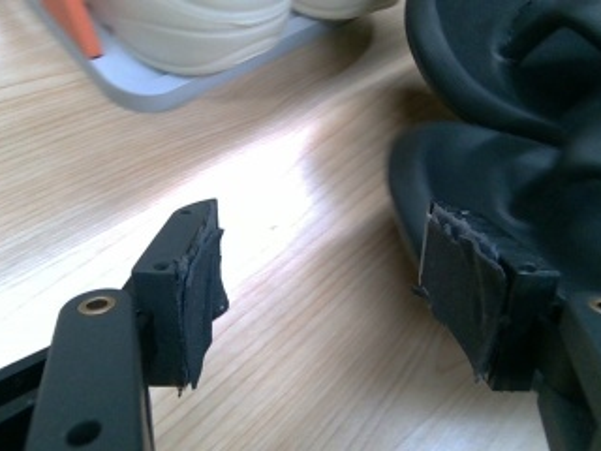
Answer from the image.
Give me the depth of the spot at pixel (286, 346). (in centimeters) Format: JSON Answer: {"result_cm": 16.5}
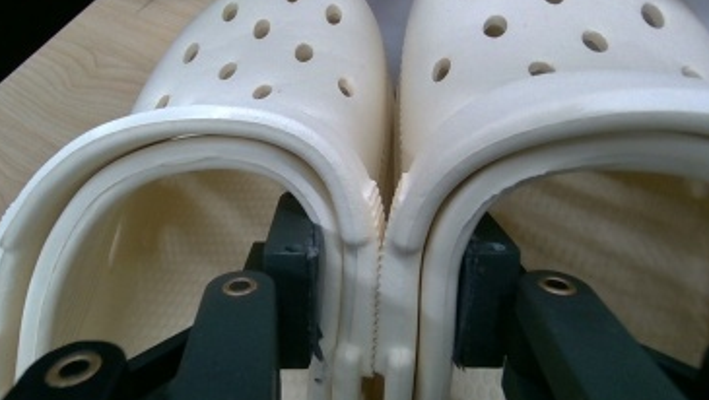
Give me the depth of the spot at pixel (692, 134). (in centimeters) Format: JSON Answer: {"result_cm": 6.8}
